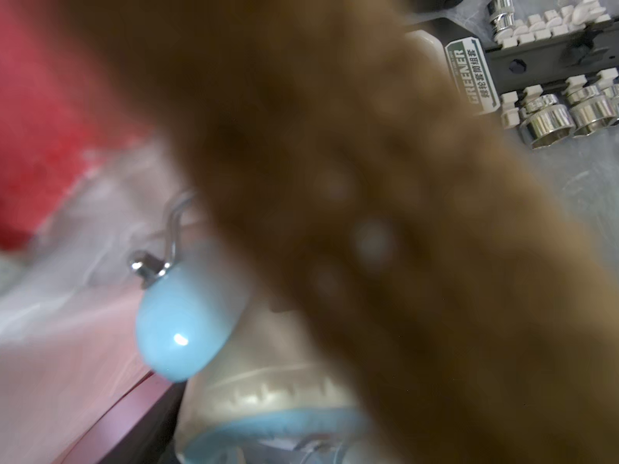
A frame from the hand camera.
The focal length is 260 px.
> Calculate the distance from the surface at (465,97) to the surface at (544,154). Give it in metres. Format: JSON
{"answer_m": 0.089}
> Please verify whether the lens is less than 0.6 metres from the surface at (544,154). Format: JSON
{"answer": true}
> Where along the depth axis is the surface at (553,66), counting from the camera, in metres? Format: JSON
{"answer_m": 0.234}
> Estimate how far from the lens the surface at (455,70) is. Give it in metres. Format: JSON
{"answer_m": 0.239}
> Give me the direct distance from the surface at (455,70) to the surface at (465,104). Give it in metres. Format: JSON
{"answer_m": 0.032}
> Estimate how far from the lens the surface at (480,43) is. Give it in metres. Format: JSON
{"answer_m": 0.244}
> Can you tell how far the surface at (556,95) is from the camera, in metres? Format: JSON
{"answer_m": 0.236}
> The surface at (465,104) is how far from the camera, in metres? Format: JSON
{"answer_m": 0.234}
